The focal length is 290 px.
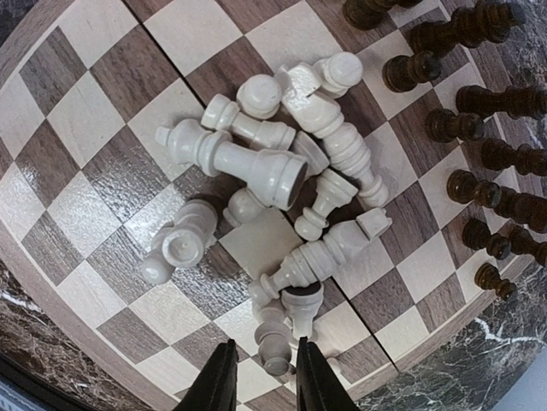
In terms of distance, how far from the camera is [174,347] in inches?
5.33

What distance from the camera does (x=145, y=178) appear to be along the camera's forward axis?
112 millimetres

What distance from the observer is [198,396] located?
61mm

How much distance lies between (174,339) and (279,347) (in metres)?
0.065

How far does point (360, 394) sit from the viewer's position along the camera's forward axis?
155 mm

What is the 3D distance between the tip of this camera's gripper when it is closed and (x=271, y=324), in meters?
0.016

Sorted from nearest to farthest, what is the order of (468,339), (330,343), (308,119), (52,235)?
(308,119) → (52,235) → (330,343) → (468,339)

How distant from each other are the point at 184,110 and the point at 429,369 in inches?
10.02

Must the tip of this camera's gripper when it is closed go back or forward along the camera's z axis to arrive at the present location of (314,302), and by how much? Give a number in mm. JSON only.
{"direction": "forward", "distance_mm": 20}

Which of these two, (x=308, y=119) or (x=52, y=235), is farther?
(x=52, y=235)

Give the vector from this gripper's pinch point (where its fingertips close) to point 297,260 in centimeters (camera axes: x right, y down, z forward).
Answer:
(1.2, -3.1, 1.7)

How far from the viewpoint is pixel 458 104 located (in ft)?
0.364

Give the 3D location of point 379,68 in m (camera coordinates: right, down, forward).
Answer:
(0.047, -0.057, 0.107)

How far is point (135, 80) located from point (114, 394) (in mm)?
222

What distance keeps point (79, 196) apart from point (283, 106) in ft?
0.310

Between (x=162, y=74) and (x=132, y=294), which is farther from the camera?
(x=132, y=294)

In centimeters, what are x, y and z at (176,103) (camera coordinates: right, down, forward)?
(-3.4, -4.0, 10.5)

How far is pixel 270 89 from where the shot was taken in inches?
3.20

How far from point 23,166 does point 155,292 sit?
8.9cm

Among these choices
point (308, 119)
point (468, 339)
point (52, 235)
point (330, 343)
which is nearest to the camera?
point (308, 119)

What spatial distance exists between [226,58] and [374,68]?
60 mm

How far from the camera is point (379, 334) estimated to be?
5.55 inches

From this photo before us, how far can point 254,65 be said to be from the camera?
10.3 centimetres

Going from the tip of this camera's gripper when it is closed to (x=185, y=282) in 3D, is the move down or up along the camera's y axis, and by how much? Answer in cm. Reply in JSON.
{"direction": "up", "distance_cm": 1.8}

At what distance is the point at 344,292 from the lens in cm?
13.2

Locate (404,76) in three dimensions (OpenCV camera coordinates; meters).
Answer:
(0.053, -0.050, 0.096)
